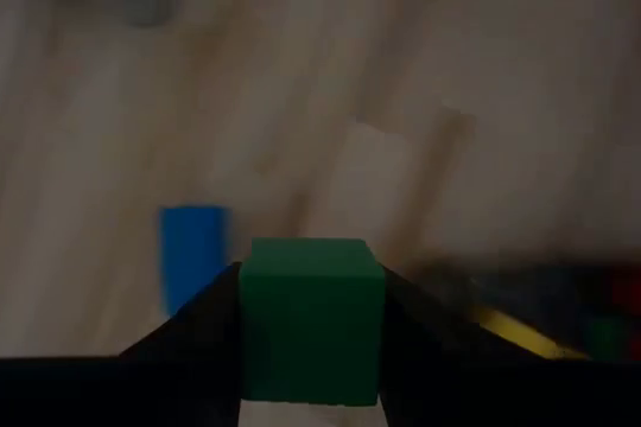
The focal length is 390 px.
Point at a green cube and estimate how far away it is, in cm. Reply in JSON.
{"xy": [312, 317], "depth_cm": 7.9}
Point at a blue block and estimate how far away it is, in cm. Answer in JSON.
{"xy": [191, 255], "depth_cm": 20.6}
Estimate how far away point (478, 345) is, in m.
0.062
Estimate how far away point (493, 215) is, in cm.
22.4
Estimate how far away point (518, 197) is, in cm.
22.3
